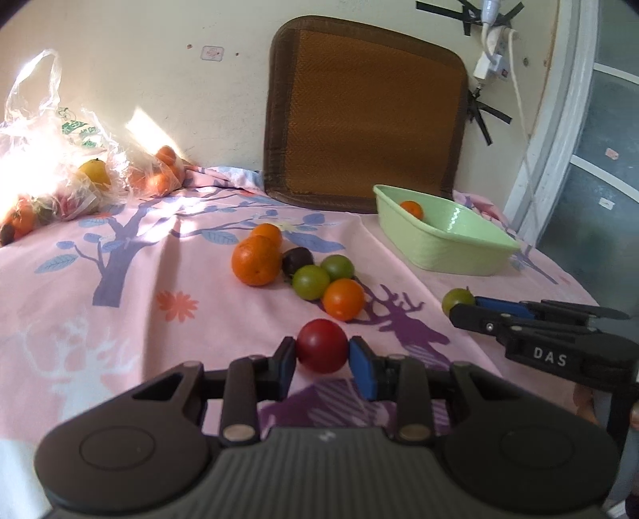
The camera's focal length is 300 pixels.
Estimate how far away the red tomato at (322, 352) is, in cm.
15.5
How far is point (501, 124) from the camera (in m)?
0.550
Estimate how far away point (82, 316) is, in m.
0.153
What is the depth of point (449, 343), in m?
0.224
